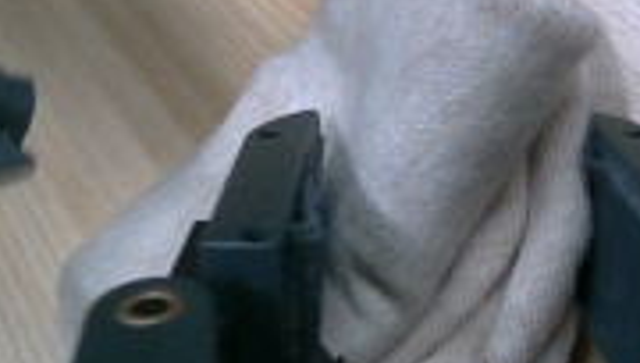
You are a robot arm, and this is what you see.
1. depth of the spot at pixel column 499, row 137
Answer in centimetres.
about 7.4 centimetres
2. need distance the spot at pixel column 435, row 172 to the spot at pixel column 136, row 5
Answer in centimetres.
about 11.4 centimetres
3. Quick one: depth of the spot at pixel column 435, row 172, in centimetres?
about 7.5 centimetres
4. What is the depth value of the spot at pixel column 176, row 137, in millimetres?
about 150 millimetres
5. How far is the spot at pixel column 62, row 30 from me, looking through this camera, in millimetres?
about 177 millimetres
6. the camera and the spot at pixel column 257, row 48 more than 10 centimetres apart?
yep
